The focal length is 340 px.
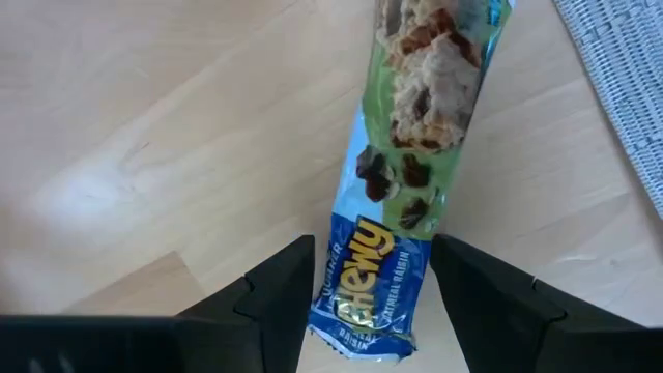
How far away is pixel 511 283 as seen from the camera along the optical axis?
69 mm

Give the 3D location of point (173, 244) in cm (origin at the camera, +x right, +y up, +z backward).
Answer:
(-6.2, -2.1, -13.0)

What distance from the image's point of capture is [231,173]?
120 mm

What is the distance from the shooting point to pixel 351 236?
101 millimetres

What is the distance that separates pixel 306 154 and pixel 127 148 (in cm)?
6.7

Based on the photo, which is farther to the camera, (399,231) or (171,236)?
(171,236)

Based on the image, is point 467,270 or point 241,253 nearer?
point 467,270

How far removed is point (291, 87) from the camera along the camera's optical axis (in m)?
0.111

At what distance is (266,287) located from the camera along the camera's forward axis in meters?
0.070

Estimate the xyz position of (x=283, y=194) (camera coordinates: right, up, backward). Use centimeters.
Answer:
(-1.8, -0.1, -12.0)

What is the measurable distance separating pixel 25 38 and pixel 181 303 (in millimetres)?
112

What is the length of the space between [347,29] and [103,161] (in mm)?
101

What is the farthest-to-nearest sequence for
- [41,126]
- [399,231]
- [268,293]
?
[41,126] > [399,231] > [268,293]

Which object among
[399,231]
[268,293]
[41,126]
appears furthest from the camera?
[41,126]

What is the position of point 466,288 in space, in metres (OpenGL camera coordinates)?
(0.032, -0.024, -0.081)

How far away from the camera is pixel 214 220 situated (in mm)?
125

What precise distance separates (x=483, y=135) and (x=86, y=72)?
139mm

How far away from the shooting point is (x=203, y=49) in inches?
4.39

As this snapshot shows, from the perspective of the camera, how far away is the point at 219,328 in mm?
46

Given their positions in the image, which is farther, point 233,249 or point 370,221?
point 233,249

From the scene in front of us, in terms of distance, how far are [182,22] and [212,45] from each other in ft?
0.041

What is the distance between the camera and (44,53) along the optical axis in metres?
0.119

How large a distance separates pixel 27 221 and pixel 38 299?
0.116 ft
